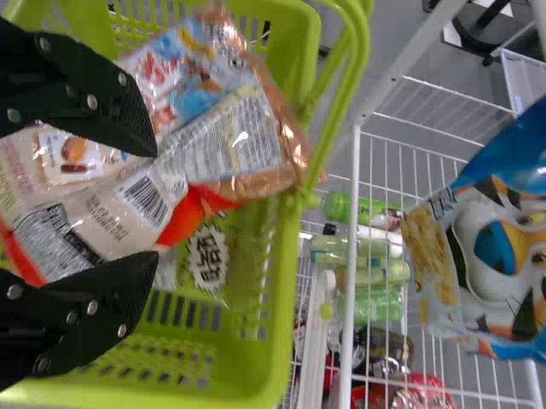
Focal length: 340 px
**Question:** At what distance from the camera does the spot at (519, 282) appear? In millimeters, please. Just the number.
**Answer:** 312

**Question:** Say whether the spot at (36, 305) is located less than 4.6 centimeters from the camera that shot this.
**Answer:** nope

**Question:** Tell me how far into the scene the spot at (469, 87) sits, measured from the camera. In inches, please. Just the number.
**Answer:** 67.5

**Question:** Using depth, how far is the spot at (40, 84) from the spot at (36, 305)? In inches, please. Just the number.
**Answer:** 3.1

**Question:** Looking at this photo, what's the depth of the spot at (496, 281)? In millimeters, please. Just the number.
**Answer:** 328

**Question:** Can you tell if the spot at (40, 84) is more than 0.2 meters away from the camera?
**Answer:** nope

